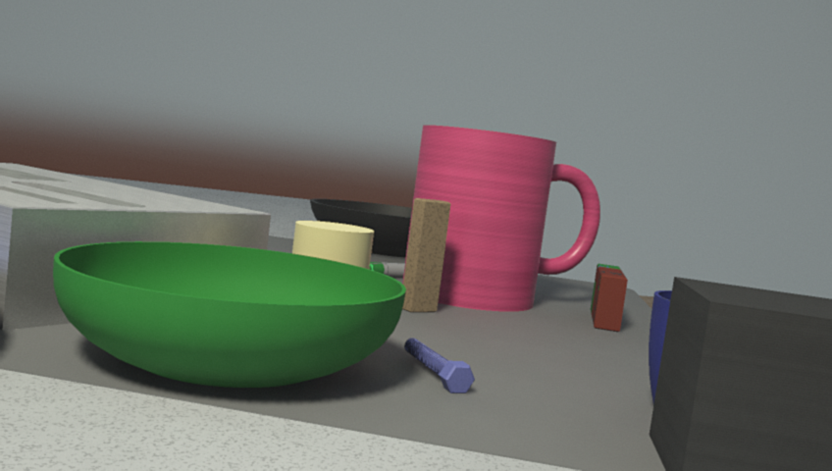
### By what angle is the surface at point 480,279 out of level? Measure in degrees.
90

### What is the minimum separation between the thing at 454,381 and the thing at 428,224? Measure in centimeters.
8.7

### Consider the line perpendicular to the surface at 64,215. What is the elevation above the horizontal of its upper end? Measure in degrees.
0

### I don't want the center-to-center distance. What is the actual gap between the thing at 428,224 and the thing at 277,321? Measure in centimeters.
8.1

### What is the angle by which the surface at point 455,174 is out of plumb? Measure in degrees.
0

